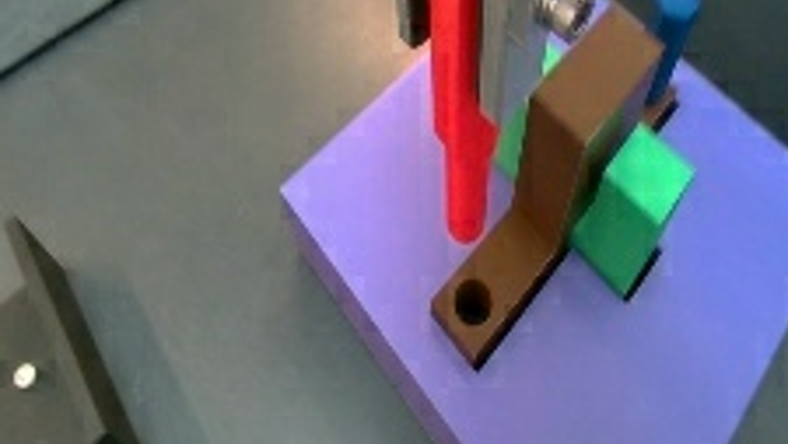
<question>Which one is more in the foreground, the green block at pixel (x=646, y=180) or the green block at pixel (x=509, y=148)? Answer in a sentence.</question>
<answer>Out of the green block at pixel (x=646, y=180) and the green block at pixel (x=509, y=148), closest to the camera is the green block at pixel (x=646, y=180).</answer>
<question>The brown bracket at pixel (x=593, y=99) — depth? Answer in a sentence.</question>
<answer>The z-distance from the camera to the brown bracket at pixel (x=593, y=99) is 23.4cm.</answer>
